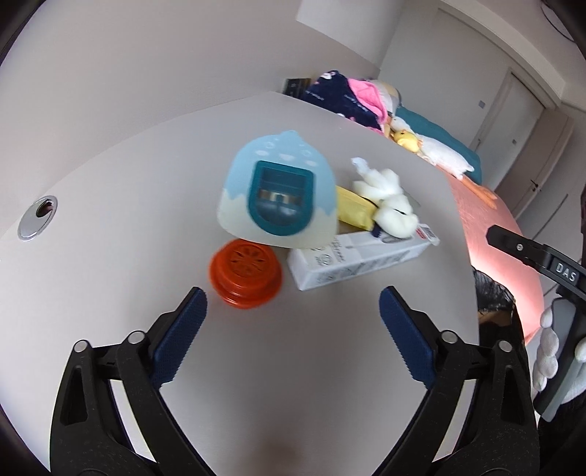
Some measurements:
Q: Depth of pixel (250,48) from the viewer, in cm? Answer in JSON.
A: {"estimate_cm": 33.3}
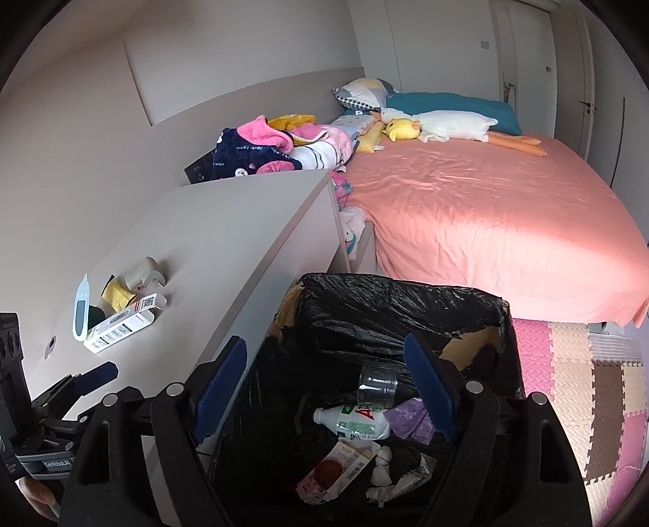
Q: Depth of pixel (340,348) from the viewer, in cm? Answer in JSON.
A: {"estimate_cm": 44.0}
